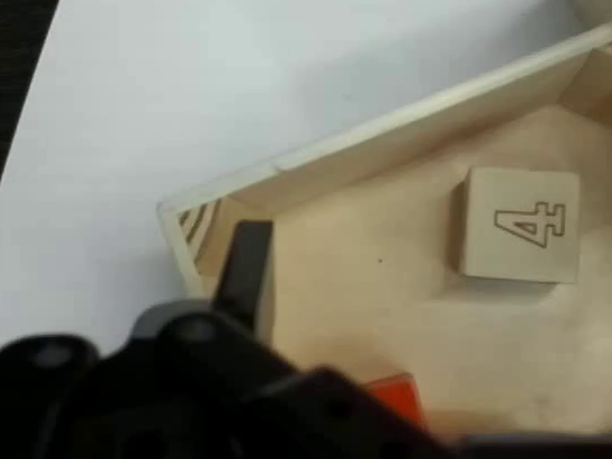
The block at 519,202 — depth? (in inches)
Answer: 9.2 in.
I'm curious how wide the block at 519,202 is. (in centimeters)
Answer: 3.2 cm.
